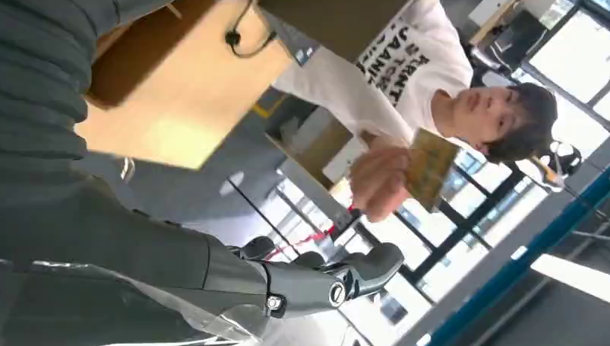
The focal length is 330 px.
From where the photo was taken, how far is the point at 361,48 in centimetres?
34.8

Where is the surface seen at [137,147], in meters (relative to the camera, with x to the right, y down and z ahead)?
(-0.276, -0.041, 0.540)

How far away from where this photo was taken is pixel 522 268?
363.5 centimetres

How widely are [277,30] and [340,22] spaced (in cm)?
22.3

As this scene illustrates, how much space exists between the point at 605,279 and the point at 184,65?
312.6cm

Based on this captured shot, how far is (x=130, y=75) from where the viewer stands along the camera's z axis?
0.892 feet

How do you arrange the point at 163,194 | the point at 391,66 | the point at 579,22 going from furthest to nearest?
the point at 579,22 > the point at 163,194 > the point at 391,66

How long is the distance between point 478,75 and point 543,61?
4067 millimetres

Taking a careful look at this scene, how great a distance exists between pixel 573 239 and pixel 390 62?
3.817 meters

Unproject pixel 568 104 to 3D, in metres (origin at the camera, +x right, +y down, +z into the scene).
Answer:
(3.761, -0.976, 4.651)

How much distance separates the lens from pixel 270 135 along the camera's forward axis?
9.679 ft

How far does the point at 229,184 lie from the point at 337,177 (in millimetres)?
1040

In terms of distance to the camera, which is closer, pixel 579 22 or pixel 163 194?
pixel 163 194

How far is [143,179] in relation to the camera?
197.5 centimetres

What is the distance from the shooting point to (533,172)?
1780mm

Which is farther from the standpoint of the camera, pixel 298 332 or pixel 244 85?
pixel 298 332

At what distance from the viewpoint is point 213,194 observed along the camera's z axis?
2904 millimetres

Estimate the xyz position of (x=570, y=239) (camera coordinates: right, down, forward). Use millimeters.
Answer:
(2859, 722, 3503)

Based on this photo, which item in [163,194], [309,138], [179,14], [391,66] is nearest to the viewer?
[179,14]

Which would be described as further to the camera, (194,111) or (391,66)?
(391,66)

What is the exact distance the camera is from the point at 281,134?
10.140 feet

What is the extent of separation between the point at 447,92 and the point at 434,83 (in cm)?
4.0

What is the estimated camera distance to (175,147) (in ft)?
2.027
